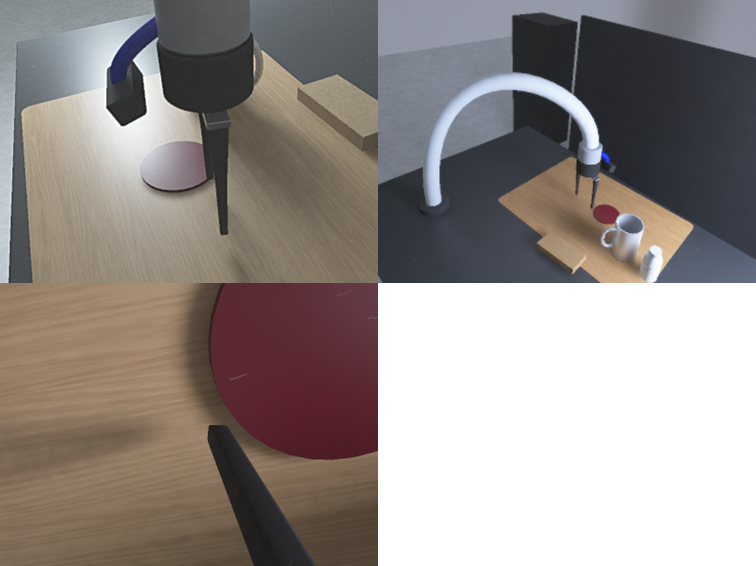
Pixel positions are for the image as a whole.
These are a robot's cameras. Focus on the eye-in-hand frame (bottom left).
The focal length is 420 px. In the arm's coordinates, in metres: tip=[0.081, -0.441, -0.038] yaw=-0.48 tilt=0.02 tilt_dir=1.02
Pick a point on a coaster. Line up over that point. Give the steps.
Coaster: at (337, 321)
Where the gripper would land: (94, 419)
Error right in the image ≈ 0.075 m
Error up in the image ≈ 0.035 m
Image right, in the arm's axes = (cos(yaw), sin(yaw)) = (cos(-0.48), sin(-0.48)) = (0.887, -0.462)
Image up, in the arm's axes = (-sin(yaw), cos(yaw)) = (0.462, 0.887)
Move = error right × image right + error up × image up = 0.075 × (0.887, -0.462) + 0.035 × (0.462, 0.887) = (0.083, -0.004) m
Target = tip + move = (0.081, -0.441) + (0.083, -0.004) = (0.164, -0.445) m
Length of the move = √(0.083² + (-0.004)²) = 0.083 m
Lined up before the move (within 0.02 m)? 0.083 ≥ 0.02, so no
